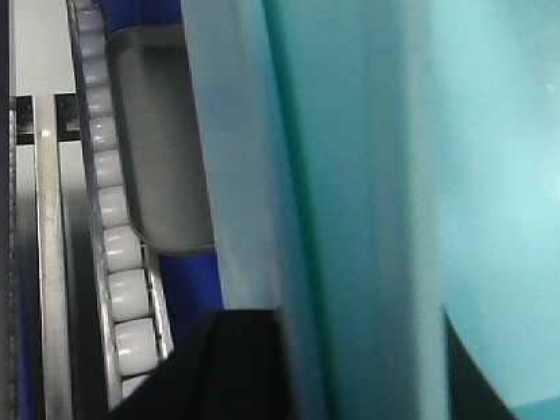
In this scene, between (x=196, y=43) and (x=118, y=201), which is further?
(x=118, y=201)

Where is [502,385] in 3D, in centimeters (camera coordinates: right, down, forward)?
(7.4, 5.8, 22.5)

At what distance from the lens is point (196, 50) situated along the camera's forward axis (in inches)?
7.87

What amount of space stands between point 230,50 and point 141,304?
1.205 feet

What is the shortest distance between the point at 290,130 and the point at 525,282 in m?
0.151

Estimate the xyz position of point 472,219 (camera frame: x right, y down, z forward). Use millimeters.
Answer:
(64, 3, 219)

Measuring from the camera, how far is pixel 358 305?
0.082m

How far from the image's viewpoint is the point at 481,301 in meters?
0.221

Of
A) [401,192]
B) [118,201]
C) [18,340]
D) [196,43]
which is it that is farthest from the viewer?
[118,201]

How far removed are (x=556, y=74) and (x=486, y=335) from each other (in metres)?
0.089

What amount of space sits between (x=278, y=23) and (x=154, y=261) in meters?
0.398

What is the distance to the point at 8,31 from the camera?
0.536 meters

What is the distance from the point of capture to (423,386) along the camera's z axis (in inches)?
2.84

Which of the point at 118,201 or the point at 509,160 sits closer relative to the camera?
the point at 509,160

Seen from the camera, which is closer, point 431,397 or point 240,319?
point 431,397

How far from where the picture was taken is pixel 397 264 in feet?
0.237

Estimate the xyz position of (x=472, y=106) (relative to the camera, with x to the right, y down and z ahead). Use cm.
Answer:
(6.4, -3.5, 21.8)

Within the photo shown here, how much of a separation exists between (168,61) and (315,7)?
1.704 feet

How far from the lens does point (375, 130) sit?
0.072m

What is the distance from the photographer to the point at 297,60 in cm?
9.3

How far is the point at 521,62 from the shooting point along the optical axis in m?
0.215

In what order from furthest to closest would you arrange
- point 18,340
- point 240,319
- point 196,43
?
point 18,340, point 196,43, point 240,319

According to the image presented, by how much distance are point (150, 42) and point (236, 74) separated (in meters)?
0.488
